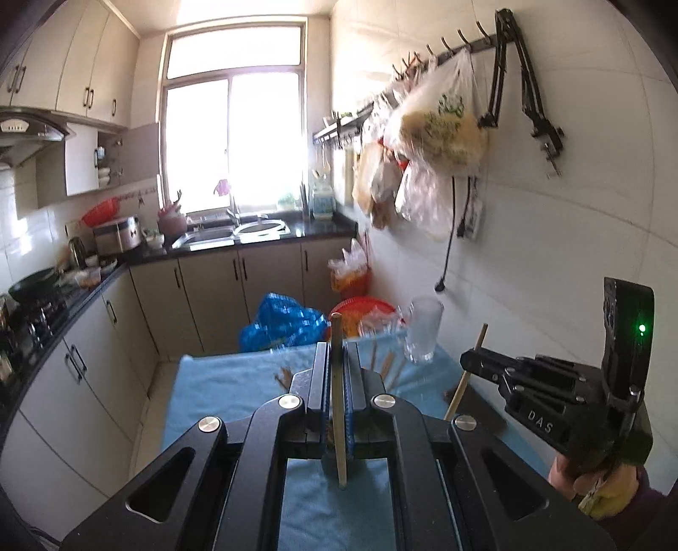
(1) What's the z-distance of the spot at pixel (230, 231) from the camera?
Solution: 63.2in.
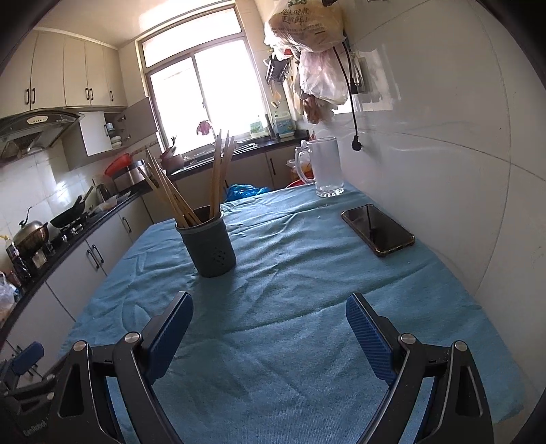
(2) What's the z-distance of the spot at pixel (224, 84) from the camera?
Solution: 65.4in.
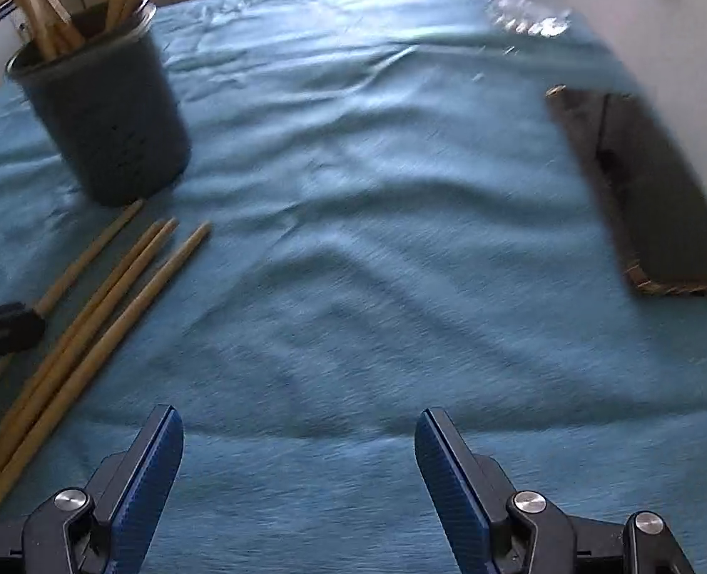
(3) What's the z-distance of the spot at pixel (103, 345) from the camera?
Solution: 6.4in.
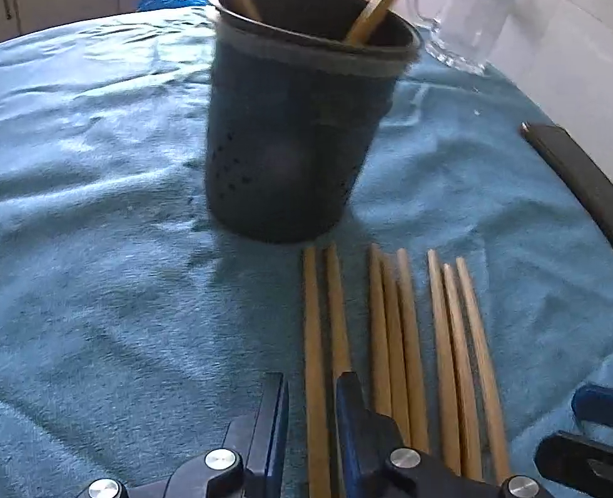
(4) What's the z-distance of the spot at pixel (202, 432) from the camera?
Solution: 4.7in.
